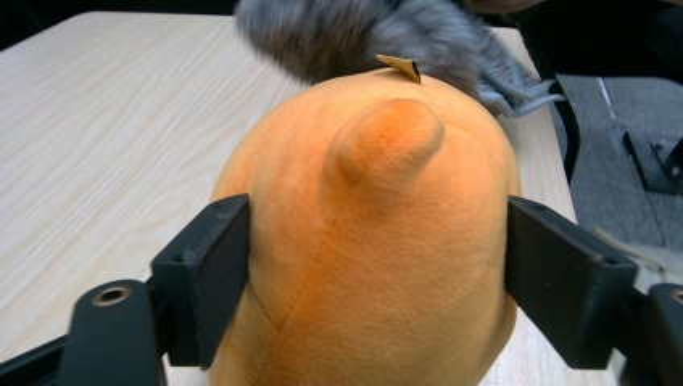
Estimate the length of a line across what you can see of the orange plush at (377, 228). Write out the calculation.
Physical size ≈ 6.1 cm
Endpoints: (251, 226), (504, 231)
Apparent size = √((504 - 251)² + (231 - 226)²) = 253 px
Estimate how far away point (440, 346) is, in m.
0.07
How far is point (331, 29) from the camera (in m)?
0.14
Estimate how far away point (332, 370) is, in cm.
7.2
